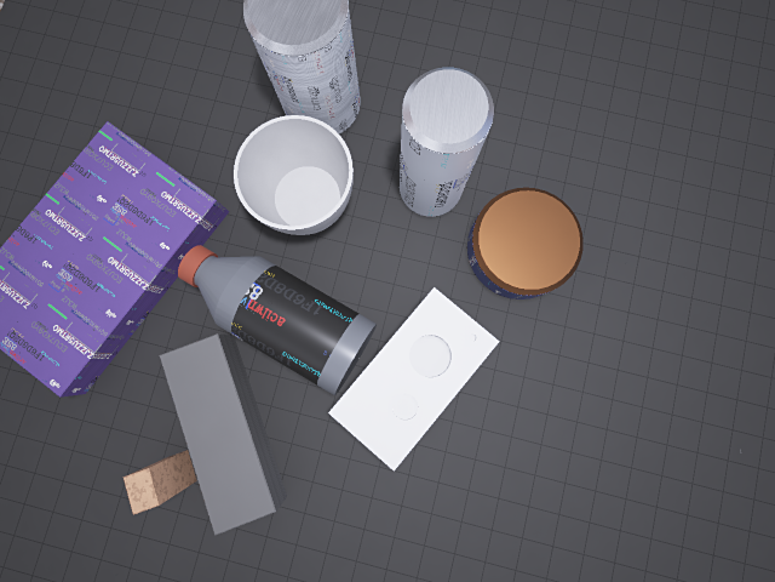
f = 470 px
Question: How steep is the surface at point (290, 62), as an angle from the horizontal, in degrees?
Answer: 90

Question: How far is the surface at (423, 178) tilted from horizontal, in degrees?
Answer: 90

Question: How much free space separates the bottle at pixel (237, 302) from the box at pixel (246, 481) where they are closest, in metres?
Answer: 0.004

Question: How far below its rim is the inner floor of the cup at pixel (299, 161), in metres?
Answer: 0.058

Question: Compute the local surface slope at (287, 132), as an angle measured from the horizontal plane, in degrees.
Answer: 82

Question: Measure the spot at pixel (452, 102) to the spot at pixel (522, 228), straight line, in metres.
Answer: 0.128

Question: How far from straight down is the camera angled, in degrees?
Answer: 8

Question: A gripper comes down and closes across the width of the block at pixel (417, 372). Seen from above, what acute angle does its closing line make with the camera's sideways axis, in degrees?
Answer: 45

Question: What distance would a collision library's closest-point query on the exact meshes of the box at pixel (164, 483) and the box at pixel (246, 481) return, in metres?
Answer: 0.017

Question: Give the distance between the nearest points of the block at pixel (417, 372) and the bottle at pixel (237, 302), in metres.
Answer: 0.005

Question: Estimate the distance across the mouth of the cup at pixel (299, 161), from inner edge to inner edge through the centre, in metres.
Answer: 0.081

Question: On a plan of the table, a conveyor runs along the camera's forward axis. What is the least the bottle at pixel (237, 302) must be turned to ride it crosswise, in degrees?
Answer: 30

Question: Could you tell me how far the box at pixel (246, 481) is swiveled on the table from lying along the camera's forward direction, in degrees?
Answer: 16

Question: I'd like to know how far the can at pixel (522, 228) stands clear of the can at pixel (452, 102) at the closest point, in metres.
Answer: 0.021

